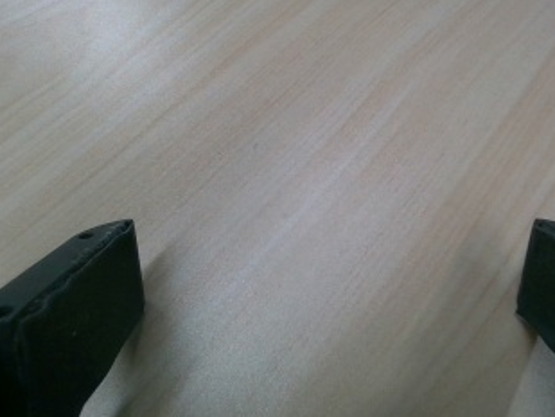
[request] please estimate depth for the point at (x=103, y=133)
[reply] 135 mm.
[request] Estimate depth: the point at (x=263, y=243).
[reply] 114 mm.
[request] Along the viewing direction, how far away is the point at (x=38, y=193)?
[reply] 125 mm.
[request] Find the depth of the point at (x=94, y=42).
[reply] 156 mm.
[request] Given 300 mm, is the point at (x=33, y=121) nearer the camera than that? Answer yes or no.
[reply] Yes.
